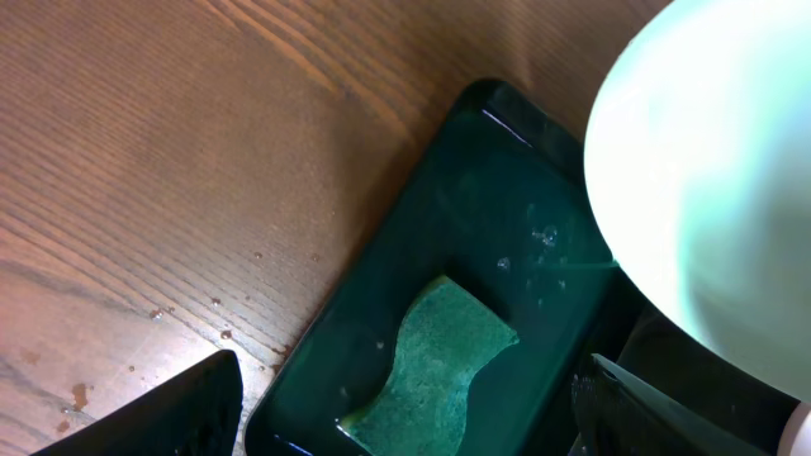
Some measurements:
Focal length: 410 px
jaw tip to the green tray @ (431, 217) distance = 19.5 centimetres
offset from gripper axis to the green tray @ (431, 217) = 1.6 centimetres to the right, then 4.6 centimetres down
